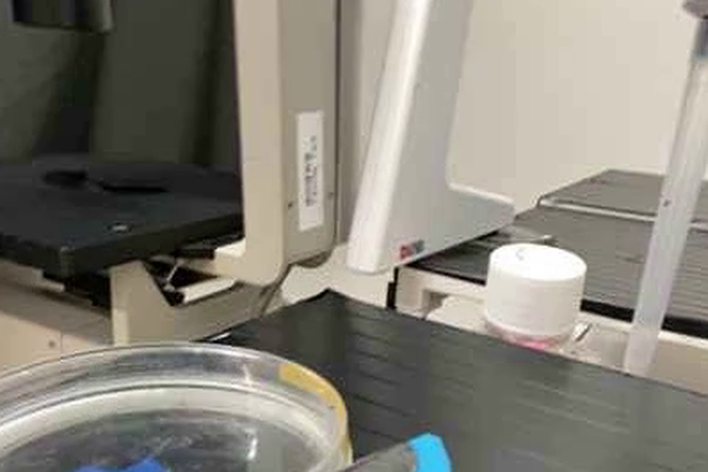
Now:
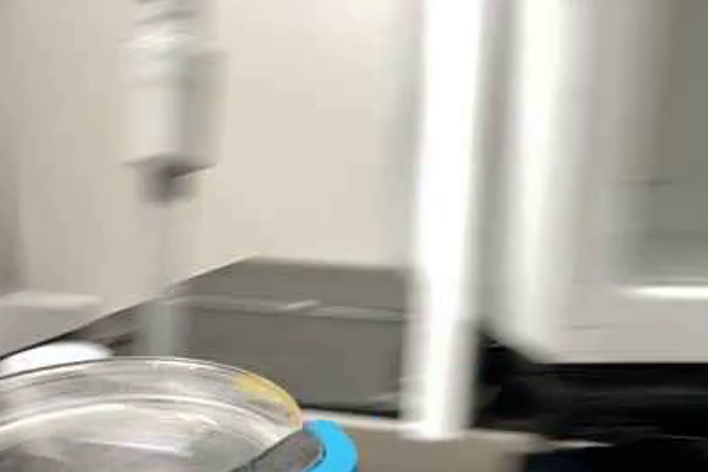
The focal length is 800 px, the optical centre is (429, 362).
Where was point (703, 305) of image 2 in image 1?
out of view
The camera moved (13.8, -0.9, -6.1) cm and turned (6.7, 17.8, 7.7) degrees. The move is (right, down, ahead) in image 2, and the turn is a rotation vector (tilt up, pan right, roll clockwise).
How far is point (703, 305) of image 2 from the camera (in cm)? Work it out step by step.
In image 1: out of view, so can't triangulate
Depth by eye ~ 39.7 cm
